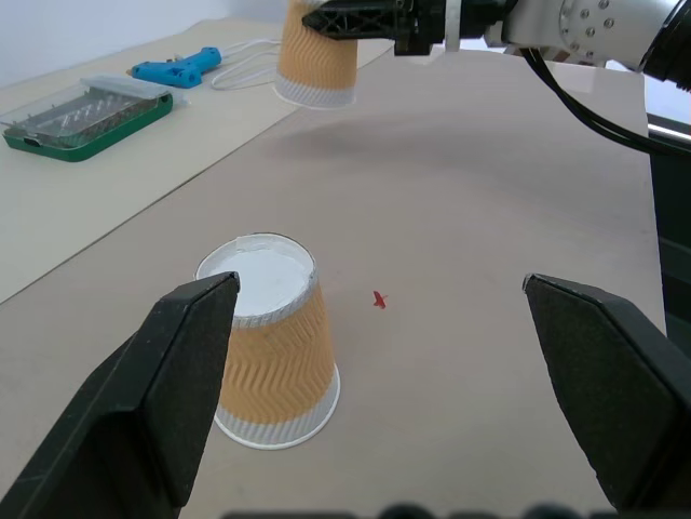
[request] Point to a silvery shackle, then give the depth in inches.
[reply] This photo doesn't show any silvery shackle.
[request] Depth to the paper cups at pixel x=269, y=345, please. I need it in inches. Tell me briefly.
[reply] Roughly 6.4 inches from the viewpoint.
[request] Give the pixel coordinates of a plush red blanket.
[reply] I'd need a view that shows the plush red blanket, and this one doesn't.
